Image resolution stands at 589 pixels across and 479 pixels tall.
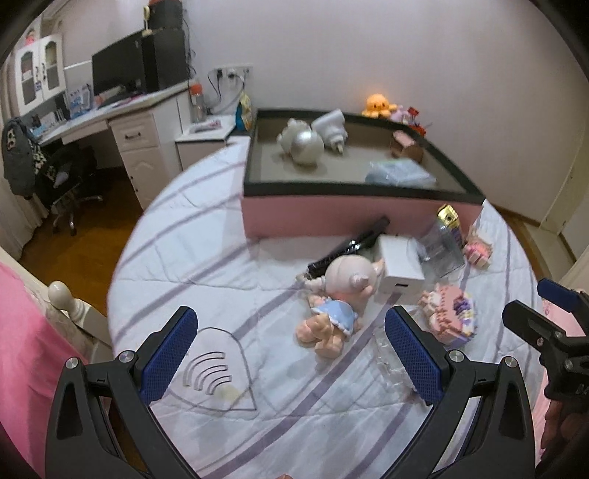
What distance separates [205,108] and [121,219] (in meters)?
0.924

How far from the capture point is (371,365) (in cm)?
13.3

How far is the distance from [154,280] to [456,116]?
71.96 inches

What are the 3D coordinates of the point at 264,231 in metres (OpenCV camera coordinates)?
(-0.023, -0.010, 0.207)

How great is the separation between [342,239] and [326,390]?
138 millimetres

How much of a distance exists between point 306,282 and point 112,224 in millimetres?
1599

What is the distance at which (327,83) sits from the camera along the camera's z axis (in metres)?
1.100

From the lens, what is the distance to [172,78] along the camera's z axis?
0.895 meters

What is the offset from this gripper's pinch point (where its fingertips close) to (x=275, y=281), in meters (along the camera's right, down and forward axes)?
(-0.010, -0.004, 0.048)

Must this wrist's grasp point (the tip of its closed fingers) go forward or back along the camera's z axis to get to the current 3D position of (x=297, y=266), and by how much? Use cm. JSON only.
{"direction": "forward", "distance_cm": 6.0}

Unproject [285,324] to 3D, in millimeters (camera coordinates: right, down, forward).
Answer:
(-3, 58, 154)

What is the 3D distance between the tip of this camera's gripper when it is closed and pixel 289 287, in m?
0.045

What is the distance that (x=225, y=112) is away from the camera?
1.263 meters

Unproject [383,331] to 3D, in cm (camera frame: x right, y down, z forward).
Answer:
(7.0, 6.7, 15.1)

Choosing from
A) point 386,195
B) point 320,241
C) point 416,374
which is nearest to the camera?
point 416,374

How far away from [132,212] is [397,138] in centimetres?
158.0

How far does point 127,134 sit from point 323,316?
1246 millimetres

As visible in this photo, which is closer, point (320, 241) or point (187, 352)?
point (187, 352)

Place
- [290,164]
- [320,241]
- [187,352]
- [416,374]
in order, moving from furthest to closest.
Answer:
[290,164], [320,241], [187,352], [416,374]

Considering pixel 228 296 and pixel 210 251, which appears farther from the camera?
pixel 210 251

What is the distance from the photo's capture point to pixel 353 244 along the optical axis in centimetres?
19.5

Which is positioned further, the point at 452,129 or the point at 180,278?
the point at 452,129

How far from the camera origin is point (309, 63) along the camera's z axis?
1.016 m

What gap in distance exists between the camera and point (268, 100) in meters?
1.210

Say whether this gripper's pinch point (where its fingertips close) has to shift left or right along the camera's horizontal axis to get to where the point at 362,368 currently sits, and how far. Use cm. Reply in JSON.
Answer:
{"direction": "right", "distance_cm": 5.0}

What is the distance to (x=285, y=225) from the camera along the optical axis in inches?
8.01

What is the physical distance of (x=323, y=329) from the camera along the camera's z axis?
13.2 cm
